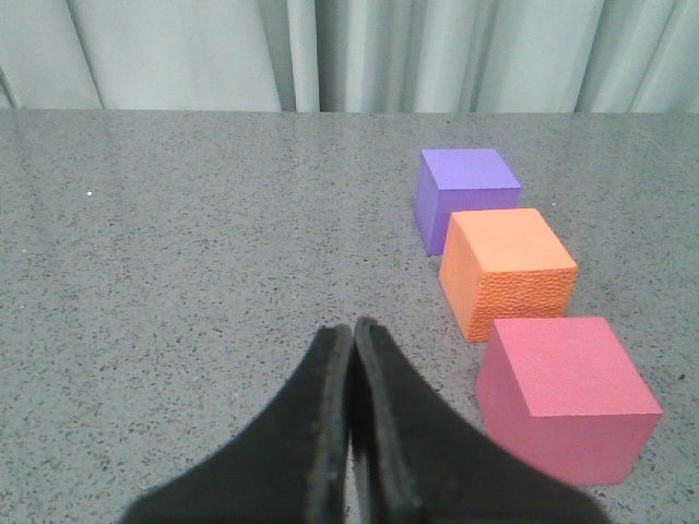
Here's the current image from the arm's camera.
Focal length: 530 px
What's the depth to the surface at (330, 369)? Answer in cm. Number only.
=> 9.6
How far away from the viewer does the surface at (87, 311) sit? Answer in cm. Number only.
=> 35.1
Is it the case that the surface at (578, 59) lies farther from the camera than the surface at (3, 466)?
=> yep
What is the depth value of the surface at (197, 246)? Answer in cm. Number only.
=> 41.1
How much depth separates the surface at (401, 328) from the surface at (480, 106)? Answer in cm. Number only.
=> 32.1
